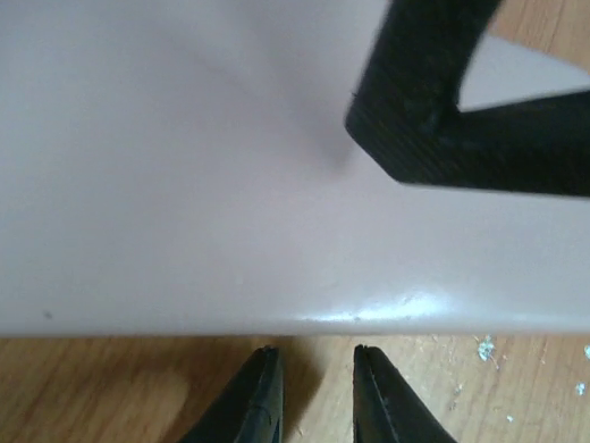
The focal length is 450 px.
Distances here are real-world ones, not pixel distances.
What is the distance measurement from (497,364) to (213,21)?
11.4 cm

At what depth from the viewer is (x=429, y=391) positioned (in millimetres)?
114

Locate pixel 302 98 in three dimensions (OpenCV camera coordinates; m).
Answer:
(0.001, -0.022, 0.078)

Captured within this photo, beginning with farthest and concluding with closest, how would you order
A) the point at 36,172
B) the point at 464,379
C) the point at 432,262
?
the point at 464,379, the point at 432,262, the point at 36,172

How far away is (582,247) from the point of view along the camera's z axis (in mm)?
99

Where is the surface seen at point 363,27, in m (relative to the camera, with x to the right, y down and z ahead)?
(0.014, -0.038, 0.086)

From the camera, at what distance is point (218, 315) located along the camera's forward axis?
6.7 centimetres

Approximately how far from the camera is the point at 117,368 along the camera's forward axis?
0.089m

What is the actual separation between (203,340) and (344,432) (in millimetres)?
40

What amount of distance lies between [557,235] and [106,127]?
9.3 centimetres

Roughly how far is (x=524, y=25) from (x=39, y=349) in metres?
0.173

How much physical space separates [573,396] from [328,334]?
10.5cm

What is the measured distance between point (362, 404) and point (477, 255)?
0.118 ft

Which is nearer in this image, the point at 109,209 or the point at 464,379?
the point at 109,209

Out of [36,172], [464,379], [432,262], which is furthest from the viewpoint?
[464,379]

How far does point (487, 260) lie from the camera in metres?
0.087

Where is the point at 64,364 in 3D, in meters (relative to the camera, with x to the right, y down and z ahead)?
(-0.044, 0.027, 0.086)

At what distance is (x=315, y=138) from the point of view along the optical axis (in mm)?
77

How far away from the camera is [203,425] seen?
0.209 ft

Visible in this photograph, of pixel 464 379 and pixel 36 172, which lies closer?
pixel 36 172

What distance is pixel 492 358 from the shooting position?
0.124 meters

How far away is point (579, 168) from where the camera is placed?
45 mm
